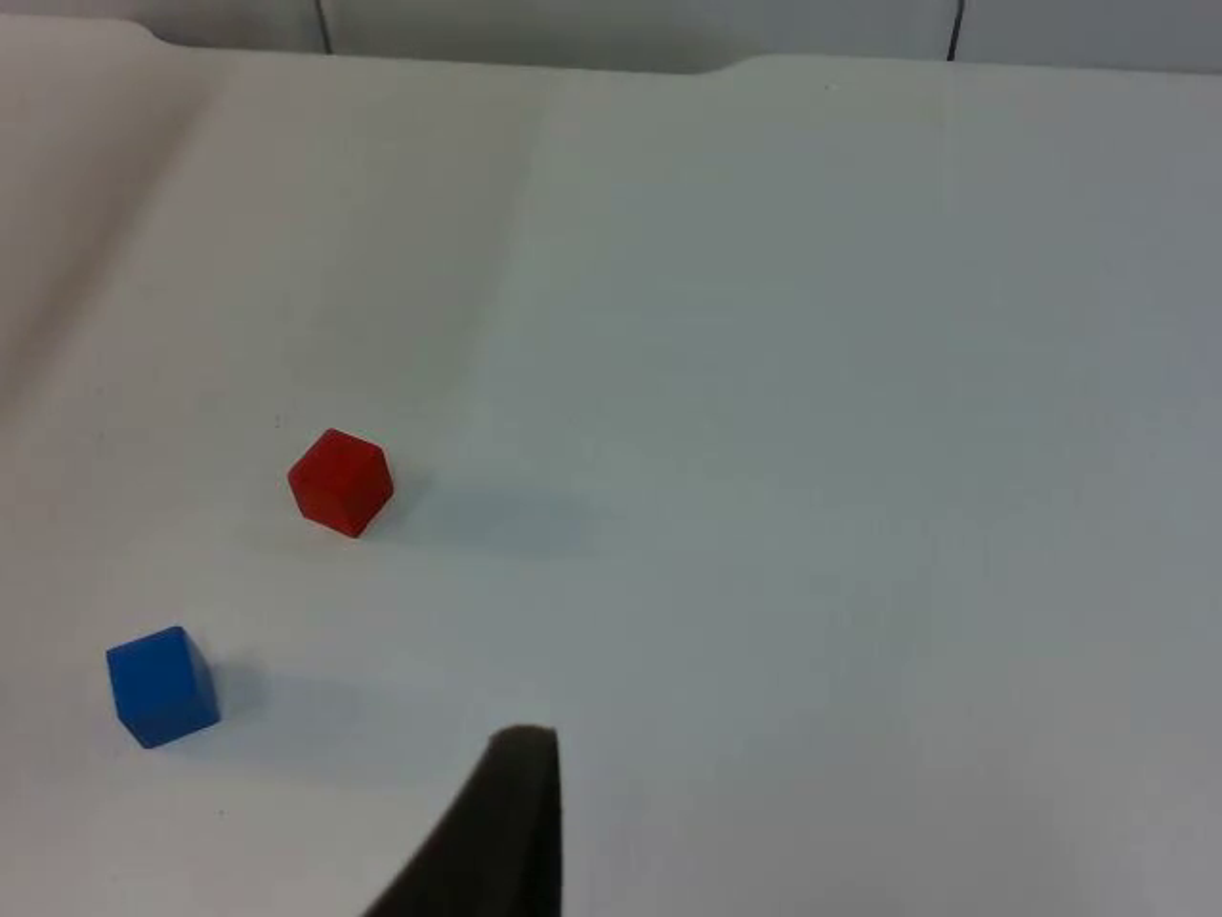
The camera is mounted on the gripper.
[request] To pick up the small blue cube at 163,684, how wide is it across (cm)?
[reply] 3.6 cm.
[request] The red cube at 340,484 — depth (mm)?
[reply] 477 mm.
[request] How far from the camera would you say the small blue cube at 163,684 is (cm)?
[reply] 41.6 cm.
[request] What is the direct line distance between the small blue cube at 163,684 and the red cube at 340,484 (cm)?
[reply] 10.6 cm.
